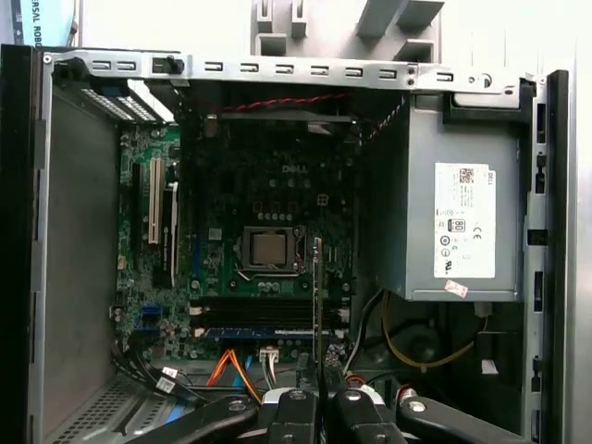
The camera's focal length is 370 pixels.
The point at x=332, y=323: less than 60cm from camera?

yes

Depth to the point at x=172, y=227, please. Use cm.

30.9

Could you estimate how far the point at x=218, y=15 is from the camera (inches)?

15.5

